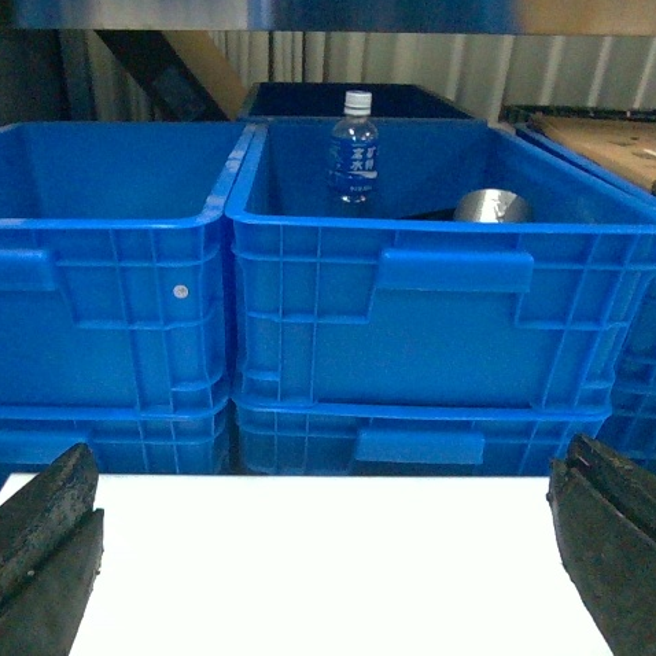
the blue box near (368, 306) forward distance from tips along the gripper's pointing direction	28.1 centimeters
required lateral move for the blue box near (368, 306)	Right
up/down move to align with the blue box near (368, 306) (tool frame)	11.2 centimeters down
